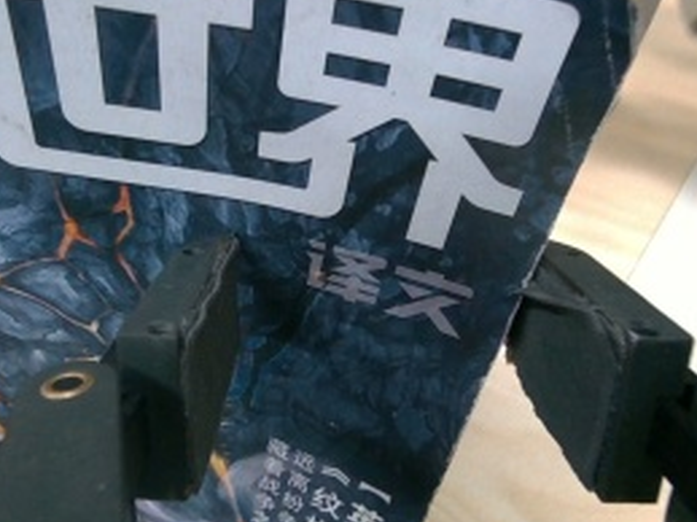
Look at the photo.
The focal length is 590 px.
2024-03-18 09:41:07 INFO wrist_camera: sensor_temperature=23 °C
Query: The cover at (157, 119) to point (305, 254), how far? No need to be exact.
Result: ~30 millimetres
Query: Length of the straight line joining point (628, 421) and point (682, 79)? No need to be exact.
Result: ~281 millimetres
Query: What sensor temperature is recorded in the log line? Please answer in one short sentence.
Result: The recorded sensor temperature is 23 °C.
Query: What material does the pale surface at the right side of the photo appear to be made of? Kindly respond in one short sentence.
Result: The pale surface appears to be made of wood or a wood-effect material.
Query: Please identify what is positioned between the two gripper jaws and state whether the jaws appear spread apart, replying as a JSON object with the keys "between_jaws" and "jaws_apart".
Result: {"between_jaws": "dark blue printed cover with Chinese characters", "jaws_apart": true}
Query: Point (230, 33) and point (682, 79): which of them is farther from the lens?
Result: point (682, 79)
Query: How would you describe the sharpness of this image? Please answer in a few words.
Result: Somewhat soft and low in resolution.
